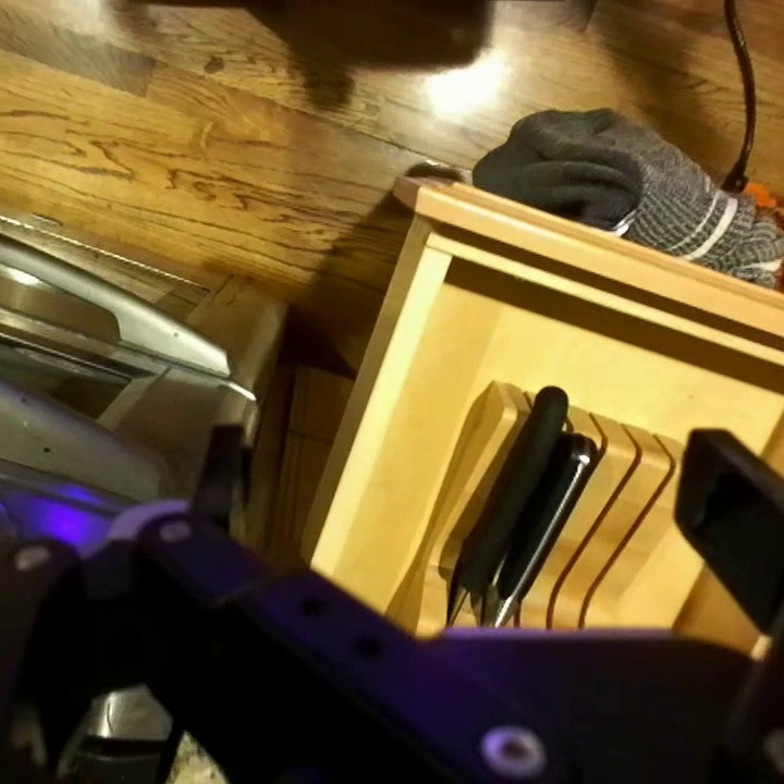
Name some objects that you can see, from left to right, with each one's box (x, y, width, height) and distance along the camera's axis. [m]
1. wooden knife block: [388, 382, 314, 252], 0.521 m
2. black handled knife: [448, 387, 120, 239], 0.512 m
3. black handled knife: [480, 433, 120, 193], 0.467 m

